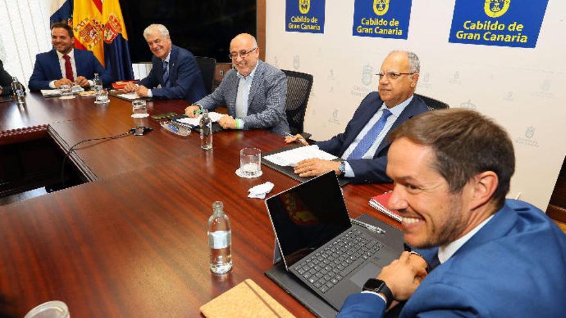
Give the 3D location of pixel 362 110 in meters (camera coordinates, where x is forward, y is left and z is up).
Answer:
(2.16, -0.50, 0.31)

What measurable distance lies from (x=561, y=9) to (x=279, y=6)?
2.91 metres

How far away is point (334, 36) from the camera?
12.3 ft

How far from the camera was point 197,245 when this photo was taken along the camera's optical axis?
1048 millimetres

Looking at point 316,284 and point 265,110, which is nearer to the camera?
point 316,284

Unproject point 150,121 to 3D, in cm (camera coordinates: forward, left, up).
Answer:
(235, 92, 26)

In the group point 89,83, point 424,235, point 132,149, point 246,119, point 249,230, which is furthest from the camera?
point 89,83

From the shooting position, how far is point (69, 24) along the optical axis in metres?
4.32

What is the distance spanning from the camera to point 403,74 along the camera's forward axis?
1838mm

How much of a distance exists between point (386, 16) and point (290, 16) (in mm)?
1339

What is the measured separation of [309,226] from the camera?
102 centimetres

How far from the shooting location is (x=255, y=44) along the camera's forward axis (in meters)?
2.52

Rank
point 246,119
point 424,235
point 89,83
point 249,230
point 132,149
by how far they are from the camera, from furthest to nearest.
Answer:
point 89,83, point 246,119, point 132,149, point 249,230, point 424,235

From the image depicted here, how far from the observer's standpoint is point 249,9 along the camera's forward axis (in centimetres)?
425

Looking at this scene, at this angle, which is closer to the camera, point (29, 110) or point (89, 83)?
point (29, 110)

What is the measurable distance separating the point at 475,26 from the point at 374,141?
1.56 meters

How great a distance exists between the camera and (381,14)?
3.31m

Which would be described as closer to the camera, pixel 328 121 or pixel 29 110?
pixel 29 110

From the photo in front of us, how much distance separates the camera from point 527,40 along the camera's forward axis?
2.47m

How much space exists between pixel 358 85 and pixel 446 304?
328 centimetres

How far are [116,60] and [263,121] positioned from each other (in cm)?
311

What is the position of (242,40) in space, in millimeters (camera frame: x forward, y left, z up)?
(2473, 297, 865)

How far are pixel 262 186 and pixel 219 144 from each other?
0.64 m
